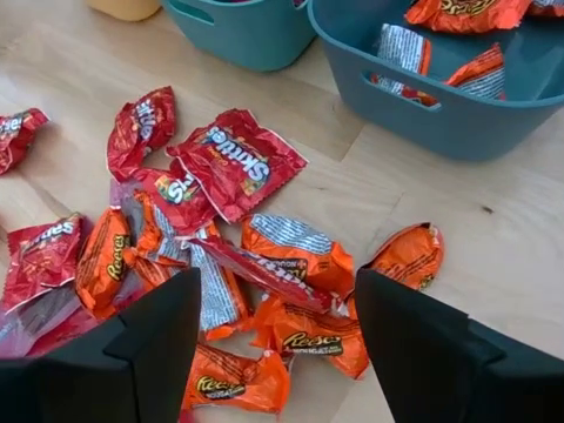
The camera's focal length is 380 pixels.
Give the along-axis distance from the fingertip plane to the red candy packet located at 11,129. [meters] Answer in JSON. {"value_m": 0.249}
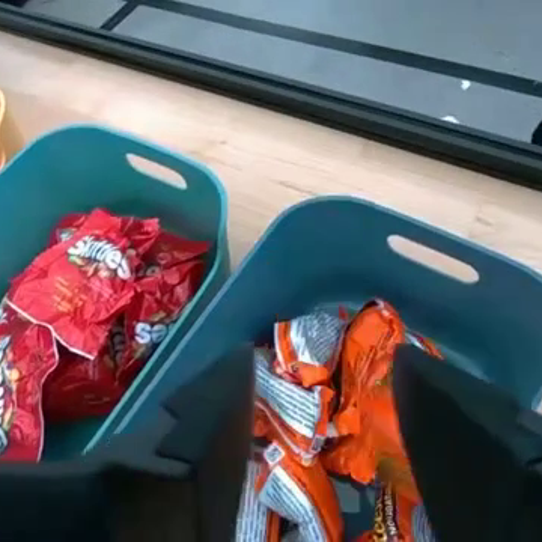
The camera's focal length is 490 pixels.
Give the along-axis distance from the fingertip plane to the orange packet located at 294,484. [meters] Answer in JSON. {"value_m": 0.073}
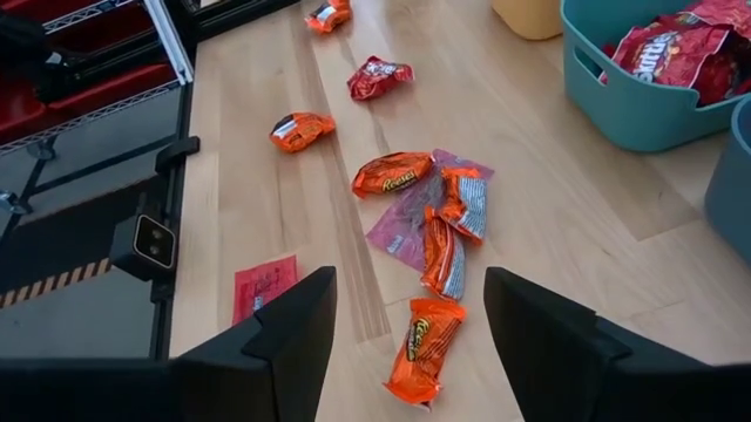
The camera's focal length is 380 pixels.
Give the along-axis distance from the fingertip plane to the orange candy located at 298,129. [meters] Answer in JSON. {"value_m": 0.313}
